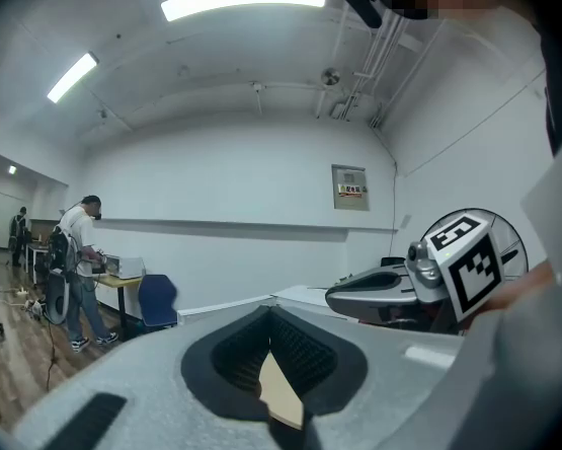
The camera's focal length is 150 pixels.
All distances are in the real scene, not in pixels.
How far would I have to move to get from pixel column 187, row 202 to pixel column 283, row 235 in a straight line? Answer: 119.8cm.
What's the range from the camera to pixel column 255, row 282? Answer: 163.4cm.
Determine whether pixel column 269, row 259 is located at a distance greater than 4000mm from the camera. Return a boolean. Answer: False
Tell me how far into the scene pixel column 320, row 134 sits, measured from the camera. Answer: 185.8cm.
